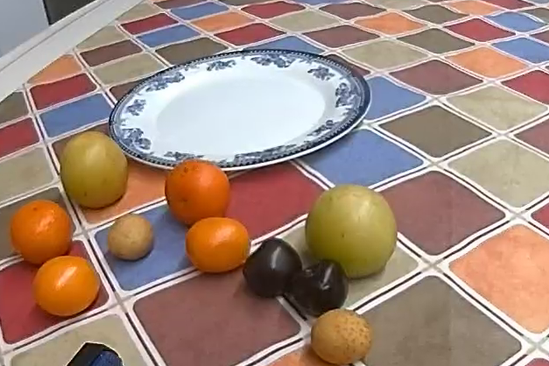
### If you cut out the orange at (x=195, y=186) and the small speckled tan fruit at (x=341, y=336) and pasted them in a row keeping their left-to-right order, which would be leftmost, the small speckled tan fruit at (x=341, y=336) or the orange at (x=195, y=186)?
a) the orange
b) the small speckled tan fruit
a)

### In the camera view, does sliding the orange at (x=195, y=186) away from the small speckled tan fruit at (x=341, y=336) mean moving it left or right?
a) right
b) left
b)

